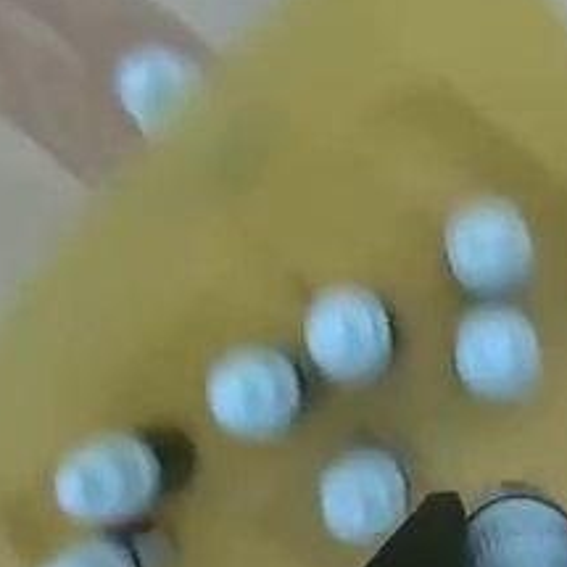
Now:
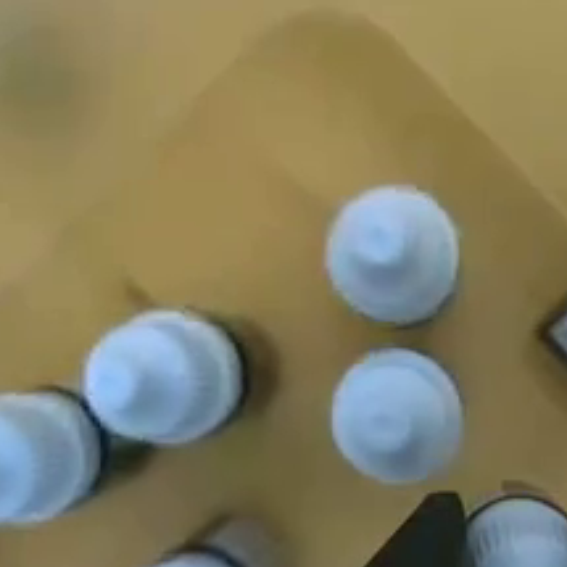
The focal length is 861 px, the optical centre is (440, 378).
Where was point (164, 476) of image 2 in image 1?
[342, 407]
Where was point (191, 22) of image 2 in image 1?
[334, 95]
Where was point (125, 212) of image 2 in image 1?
[295, 228]
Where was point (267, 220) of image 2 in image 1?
[393, 228]
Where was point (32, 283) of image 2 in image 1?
[233, 280]
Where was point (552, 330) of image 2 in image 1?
out of view
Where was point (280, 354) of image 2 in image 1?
[406, 321]
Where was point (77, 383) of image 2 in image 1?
[267, 348]
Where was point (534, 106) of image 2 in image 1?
out of view
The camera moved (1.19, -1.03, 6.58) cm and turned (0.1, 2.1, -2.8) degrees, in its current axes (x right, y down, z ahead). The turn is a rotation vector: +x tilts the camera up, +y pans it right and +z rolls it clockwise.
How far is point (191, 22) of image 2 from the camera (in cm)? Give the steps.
Same point in image 1: (334, 95)
Lens distortion: small
With the camera's turn undone = (334, 95) rotated by (-0.1, -2.1, 2.8) degrees = (316, 90)
Parallax in x = 316 - 191 = 125 px
Pixels from centre = 316 - 440 = -124 px
Depth = (focal length · move right - pixels from centre · move ahead) / parallax = (861 · 1.19 - (-124) · 6.58) / 125 = (1024.59 - (-815.92)) / 125 = 1840.51 / 125 = 14.7 cm
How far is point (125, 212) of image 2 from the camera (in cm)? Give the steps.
Same point in image 1: (295, 228)
Lens distortion: small
With the camera's turn undone = (295, 228) rotated by (-0.1, -2.1, 2.8) degrees = (270, 221)
Parallax in x = 270 - 125 = 145 px
Pixels from centre = 270 - 440 = -170 px
Depth = (focal length · move right - pixels from centre · move ahead) / parallax = (861 · 1.19 - (-170) · 6.58) / 145 = (1024.59 - (-1118.6)) / 145 = 2143.19 / 145 = 14.8 cm
